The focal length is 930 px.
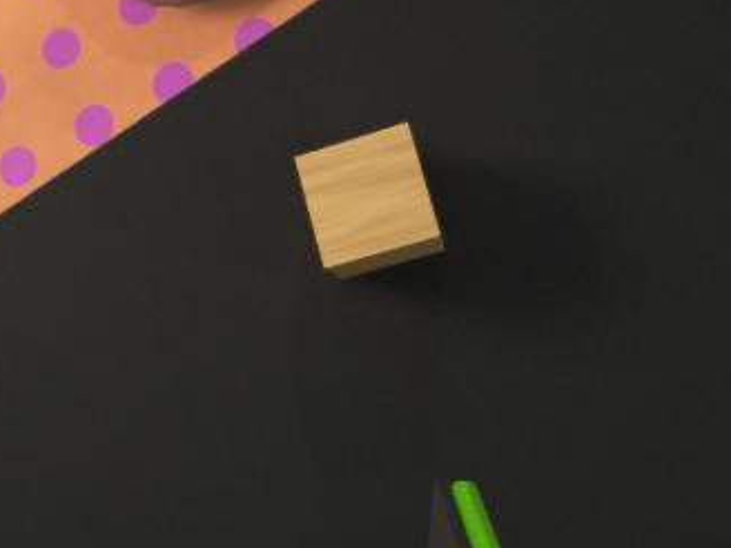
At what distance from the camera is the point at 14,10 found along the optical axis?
0.377 m

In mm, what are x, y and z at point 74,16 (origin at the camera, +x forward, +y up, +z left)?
(373, 107, 120)

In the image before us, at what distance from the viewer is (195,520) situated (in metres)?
0.347

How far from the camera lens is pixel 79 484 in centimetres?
35.3

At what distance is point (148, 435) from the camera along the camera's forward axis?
352mm

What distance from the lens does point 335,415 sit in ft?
1.130

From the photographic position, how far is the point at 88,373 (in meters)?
0.357

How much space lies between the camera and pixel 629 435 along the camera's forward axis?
332 millimetres

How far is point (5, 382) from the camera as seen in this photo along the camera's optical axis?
361mm
